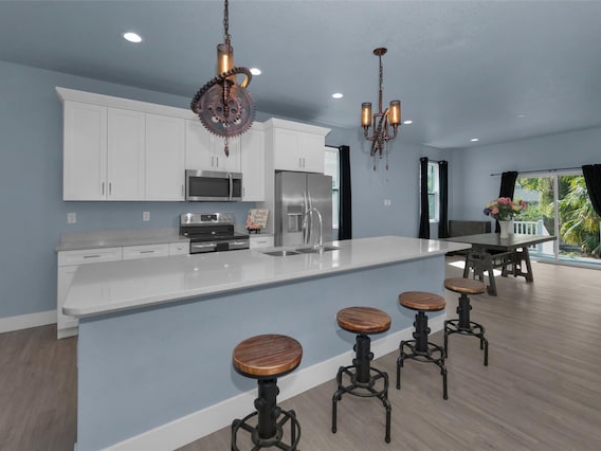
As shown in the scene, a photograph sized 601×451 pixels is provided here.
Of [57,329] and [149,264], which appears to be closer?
[149,264]

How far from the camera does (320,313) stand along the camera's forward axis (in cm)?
235

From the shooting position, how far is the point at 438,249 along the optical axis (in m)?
2.70

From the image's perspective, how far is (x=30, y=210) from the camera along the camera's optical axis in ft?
11.5

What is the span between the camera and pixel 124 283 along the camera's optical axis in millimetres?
1572

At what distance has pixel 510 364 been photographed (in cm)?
255

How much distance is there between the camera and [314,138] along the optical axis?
482cm

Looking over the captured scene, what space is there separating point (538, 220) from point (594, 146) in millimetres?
1791

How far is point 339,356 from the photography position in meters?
2.43

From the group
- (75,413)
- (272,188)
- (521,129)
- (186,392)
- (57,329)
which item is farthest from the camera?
(521,129)

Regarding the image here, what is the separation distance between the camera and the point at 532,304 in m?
4.06

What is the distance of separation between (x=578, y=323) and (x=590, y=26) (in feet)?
9.53

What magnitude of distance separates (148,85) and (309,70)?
197cm

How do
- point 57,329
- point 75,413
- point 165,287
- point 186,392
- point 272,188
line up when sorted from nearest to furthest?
point 165,287 < point 186,392 < point 75,413 < point 57,329 < point 272,188

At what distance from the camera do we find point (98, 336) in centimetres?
153

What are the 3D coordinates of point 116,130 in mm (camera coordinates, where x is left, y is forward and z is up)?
(2024, 3580, 1046)

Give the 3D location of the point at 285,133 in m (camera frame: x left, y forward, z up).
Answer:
(0.21, 4.52, 1.30)

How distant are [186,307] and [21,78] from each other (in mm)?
3454

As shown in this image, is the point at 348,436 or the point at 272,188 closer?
the point at 348,436

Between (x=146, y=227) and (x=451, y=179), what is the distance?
734cm

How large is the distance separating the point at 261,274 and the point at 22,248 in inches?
128

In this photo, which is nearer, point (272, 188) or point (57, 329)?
point (57, 329)

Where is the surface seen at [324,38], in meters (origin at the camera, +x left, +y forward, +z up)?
(-0.21, 2.76, 1.63)
